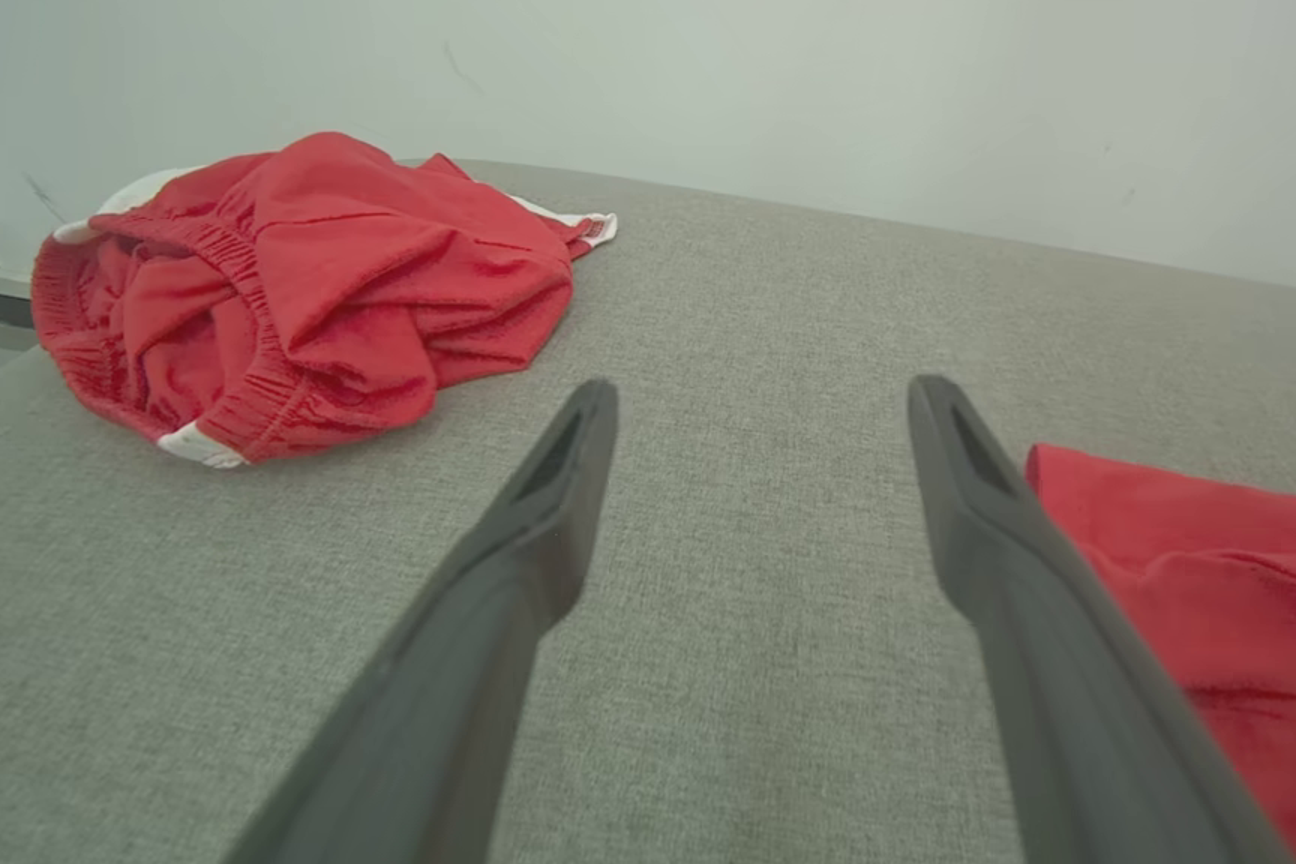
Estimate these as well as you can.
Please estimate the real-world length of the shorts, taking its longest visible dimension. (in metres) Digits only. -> 0.229
